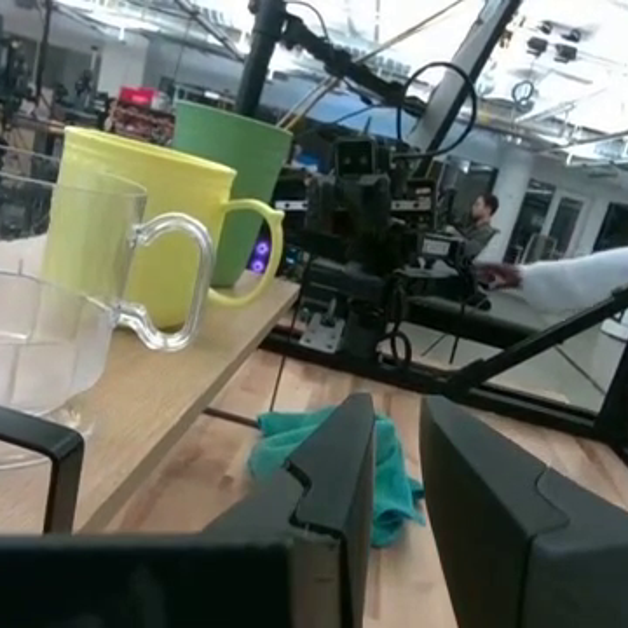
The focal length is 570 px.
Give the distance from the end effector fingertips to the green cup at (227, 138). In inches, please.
about 13.2 in

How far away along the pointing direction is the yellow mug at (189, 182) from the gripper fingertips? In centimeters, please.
about 18.7 cm

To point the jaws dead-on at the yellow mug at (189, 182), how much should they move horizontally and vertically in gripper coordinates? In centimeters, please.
left by 8.8 cm, up by 2.4 cm

